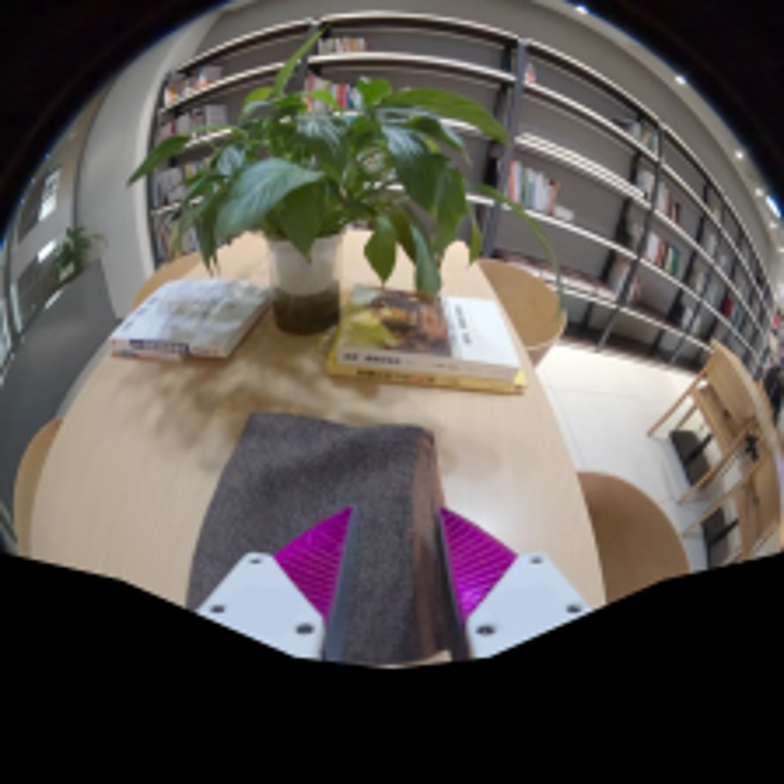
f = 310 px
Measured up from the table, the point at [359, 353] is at 3.4 centimetres.
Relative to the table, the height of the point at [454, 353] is 3.8 centimetres.
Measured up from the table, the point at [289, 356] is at 0.0 centimetres.
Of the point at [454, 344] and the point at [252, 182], the point at [454, 344] is lower.
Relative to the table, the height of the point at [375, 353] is 3.5 centimetres.
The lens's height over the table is 23.0 centimetres.
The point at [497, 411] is 0.0 centimetres above the table.
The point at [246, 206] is 20.0 centimetres above the table.
